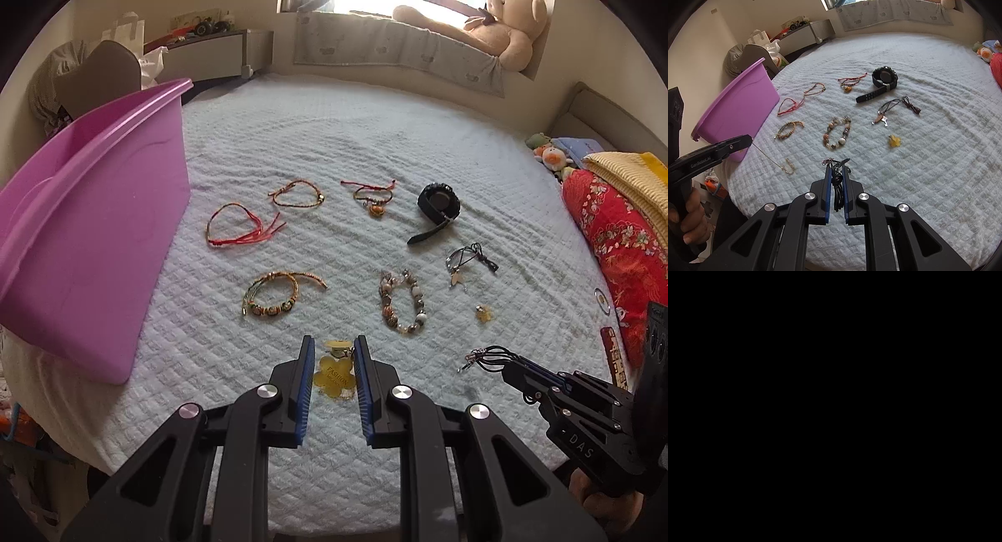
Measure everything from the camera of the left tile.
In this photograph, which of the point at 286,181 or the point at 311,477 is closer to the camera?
the point at 311,477

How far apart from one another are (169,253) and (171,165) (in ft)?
0.365

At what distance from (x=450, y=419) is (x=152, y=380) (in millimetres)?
249

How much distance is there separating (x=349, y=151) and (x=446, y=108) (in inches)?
33.40

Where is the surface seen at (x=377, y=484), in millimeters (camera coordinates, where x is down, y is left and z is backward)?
(175, -36, -164)

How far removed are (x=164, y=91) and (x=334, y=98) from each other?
738mm

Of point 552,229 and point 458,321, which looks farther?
point 552,229

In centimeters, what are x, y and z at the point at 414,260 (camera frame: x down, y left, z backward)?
(-2.3, -10.1, -31.4)

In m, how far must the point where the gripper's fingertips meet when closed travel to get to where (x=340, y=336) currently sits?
0.115

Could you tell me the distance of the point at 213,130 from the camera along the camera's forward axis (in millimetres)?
491

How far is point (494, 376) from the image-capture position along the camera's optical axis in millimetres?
232

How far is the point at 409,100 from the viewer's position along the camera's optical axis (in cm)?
86.4

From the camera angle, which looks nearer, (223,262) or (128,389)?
(128,389)

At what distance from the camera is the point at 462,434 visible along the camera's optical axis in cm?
6.5

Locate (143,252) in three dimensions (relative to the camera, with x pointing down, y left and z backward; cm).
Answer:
(-2.7, 19.6, -20.9)

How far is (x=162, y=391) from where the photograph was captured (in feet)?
0.600

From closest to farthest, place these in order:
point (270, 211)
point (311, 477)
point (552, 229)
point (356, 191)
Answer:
point (311, 477), point (270, 211), point (356, 191), point (552, 229)

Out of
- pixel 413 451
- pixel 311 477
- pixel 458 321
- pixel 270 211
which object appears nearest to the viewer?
pixel 413 451

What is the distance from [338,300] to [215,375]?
145 millimetres

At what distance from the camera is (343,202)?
0.366 metres

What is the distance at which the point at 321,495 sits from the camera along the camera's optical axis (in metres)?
0.155

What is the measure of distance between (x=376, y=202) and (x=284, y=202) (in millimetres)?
134

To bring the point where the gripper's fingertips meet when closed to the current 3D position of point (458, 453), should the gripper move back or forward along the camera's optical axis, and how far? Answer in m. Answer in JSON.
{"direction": "back", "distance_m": 0.067}

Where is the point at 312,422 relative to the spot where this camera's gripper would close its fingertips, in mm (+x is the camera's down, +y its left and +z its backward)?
(87, 18, -62)

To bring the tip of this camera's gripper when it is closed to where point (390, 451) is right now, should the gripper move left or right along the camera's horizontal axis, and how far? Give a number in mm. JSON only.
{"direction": "right", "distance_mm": 49}

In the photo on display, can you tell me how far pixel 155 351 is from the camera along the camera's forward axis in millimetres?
203

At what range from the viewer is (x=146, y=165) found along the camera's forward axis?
0.182 m
